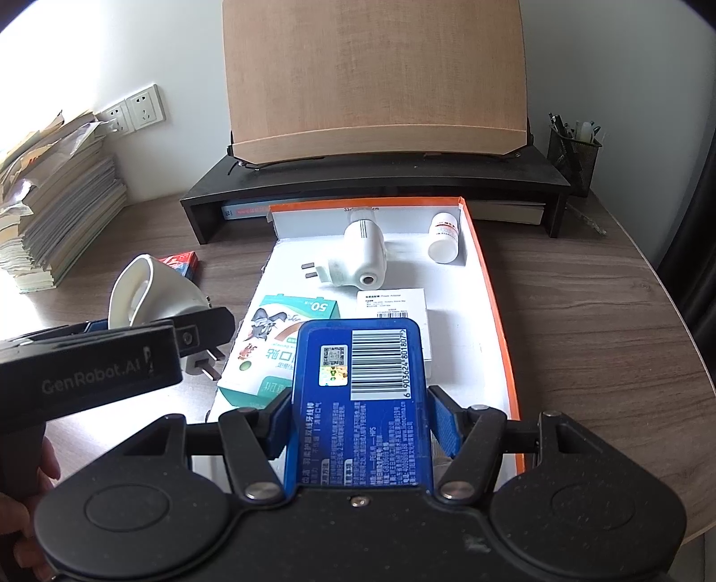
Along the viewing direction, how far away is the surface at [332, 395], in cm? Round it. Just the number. 12
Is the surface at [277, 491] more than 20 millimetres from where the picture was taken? Yes.
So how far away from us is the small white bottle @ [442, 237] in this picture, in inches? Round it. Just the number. 13
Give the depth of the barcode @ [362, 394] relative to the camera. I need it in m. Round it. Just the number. 0.12
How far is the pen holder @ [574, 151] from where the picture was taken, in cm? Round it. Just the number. 39
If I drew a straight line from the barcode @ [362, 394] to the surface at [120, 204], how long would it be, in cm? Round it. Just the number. 79
